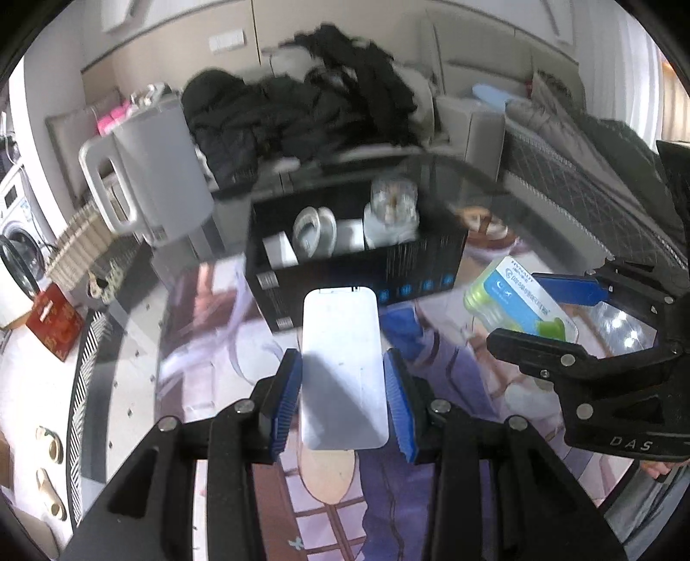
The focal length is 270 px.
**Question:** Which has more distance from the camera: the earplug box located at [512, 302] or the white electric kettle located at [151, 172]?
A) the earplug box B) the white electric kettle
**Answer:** B

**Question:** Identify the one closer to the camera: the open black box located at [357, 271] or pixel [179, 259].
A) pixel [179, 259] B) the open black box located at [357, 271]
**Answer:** B

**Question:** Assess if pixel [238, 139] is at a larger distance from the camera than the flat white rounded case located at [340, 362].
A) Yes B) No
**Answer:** A

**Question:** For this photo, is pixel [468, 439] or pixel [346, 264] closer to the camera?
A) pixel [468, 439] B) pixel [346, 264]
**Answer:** A

